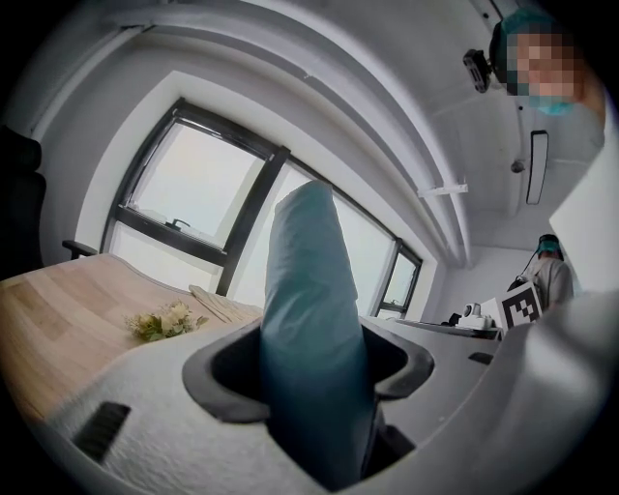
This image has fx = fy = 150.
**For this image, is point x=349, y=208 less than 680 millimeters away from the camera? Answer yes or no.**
no

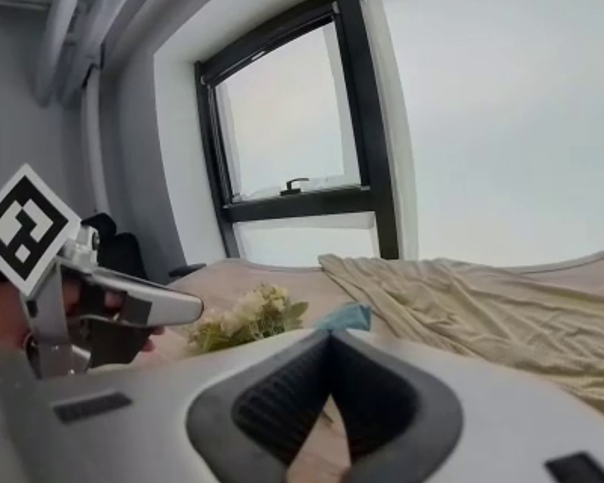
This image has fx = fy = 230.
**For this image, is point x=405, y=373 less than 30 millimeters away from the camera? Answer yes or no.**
no

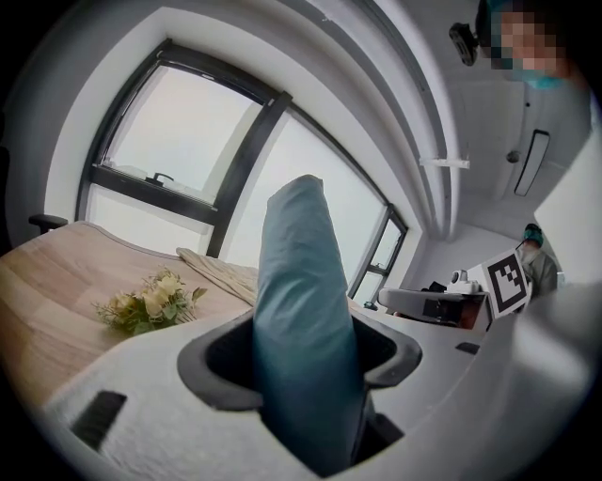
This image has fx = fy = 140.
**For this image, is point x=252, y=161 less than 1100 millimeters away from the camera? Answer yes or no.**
yes

